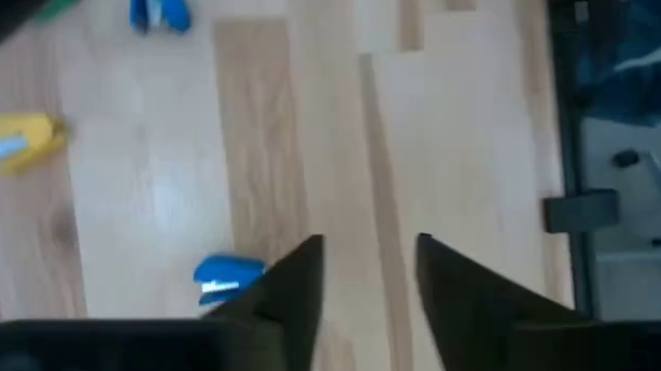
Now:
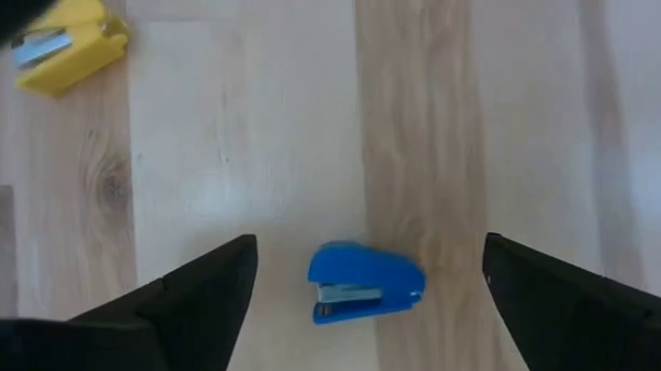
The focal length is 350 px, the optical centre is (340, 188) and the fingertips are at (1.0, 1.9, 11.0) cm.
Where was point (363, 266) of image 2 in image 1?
[227, 269]
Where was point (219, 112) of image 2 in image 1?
[134, 177]
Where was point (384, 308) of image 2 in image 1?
[240, 292]
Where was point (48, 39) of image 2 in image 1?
[10, 140]
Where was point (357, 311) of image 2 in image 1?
[224, 295]
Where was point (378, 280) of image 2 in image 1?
[235, 276]
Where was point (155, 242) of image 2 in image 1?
[97, 265]
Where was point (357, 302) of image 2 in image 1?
[224, 291]
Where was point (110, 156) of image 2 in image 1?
[59, 210]
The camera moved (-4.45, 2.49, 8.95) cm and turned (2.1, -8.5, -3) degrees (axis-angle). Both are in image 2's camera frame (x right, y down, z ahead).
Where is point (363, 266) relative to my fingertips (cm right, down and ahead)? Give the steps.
Same point in image 1: (227, 269)
Lens distortion: small
Corrected for the turn = (227, 269) rotated by (-2.1, 8.5, 3) degrees = (277, 275)
Disparity in x = 277 − 363 = -86 px
Pixels from centre = 277 − 340 = -63 px
Depth = (focal length × move right − pixels from centre × move ahead) / disparity = (350 × (-4.45) − (-63) × 8.95) / (-86) = (-1557.5 − (-563.85)) / (-86) = -993.65 / (-86) = 11.6 cm
Right of the camera = (x − centre x) × depth / focal length = (363 − 340) × 11.6 / 350 = 0.8 cm
Down from the camera = (y − centre y) × depth / focal length = (266 − 188) × 11.6 / 350 = 2.6 cm
Offset = (right, down, depth) − fingertips = (0.8, 2.6, 11.6) − (1.0, 1.9, 11.0) = (-0.2, 0.7, 0.6) cm
Between the fingers? yes
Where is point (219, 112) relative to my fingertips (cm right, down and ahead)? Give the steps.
Same point in image 1: (134, 177)
Lens distortion: small
Corrected for the turn = (134, 177) rotated by (-2.1, 8.5, 3) degrees = (199, 181)
Disparity in y = 181 − 112 = 69 px
Pixels from centre = 181 − 188 = -7 px
Depth = (focal length × move down − pixels from centre × move ahead) / disparity = (350 × 2.49 − (-7) × 8.95) / 69 = (871.5 − (-62.65)) / 69 = 934.15 / 69 = 13.5 cm
Right of the camera = (x − centre x) × depth / focal length = (219 − 340) × 13.5 / 350 = -4.7 cm
Down from the camera = (y − centre y) × depth / focal length = (112 − 188) × 13.5 / 350 = -2.9 cm
Offset = (right, down, depth) − fingertips = (-4.7, -2.9, 13.5) − (1.0, 1.9, 11.0) = (-5.7, -4.8, 2.5) cm
Between the fingers? no
